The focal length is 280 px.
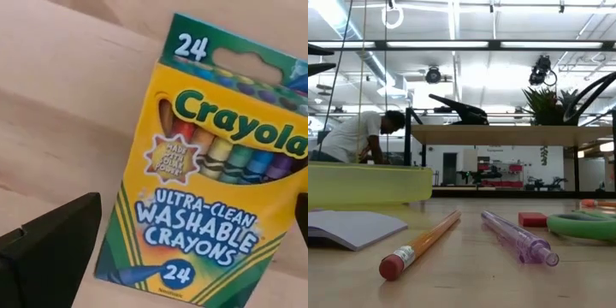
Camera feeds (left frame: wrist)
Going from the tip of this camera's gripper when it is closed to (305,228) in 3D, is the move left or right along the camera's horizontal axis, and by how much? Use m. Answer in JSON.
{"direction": "right", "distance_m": 0.034}

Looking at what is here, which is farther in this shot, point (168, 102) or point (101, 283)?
point (101, 283)

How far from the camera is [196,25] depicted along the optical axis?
0.103m

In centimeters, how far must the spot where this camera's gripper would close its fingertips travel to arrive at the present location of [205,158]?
2.0

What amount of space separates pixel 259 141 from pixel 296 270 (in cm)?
9.1

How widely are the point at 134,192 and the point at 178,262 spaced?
0.036 meters

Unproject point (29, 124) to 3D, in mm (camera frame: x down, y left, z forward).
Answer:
(-13, 54, 126)

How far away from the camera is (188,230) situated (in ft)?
0.356

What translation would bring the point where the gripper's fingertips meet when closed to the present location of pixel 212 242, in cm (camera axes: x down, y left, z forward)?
(1.7, -0.2, 0.2)

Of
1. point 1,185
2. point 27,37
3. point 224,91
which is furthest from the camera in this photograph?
point 1,185

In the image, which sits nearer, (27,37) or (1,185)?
(27,37)

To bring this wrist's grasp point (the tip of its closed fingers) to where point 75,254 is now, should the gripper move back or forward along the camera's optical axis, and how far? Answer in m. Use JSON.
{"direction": "back", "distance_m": 0.021}

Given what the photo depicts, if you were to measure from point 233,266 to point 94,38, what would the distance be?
108mm

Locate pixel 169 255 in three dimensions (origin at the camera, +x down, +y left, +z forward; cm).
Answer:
(4.2, -0.7, 11.3)

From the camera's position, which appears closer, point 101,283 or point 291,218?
point 291,218

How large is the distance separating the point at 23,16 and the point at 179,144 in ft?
0.251

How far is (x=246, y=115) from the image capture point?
0.090 metres

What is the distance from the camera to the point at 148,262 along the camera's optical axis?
0.379 ft

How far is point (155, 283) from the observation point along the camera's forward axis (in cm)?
11.9

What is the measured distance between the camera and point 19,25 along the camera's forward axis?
11.0 cm

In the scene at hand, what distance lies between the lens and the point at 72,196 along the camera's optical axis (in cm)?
13.8

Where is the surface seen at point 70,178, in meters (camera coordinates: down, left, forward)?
(0.011, 0.039, 0.134)

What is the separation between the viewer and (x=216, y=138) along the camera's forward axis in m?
0.094

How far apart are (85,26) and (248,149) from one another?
76 millimetres

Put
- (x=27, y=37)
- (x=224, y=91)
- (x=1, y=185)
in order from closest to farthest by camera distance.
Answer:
(x=224, y=91), (x=27, y=37), (x=1, y=185)

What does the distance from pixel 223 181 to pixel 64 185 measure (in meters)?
0.077

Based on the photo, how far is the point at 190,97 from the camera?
0.090 metres
